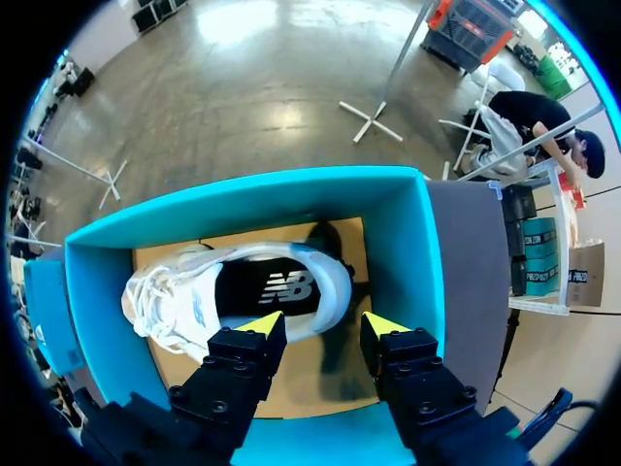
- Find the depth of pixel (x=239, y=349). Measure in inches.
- 2.9 in
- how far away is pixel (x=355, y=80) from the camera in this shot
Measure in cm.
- 120.4 cm
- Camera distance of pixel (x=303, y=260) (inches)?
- 5.8 in
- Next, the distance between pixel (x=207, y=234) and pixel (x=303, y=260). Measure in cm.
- 14.0 cm
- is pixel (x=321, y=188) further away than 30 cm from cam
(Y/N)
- N
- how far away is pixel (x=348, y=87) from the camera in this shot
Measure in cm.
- 118.4 cm
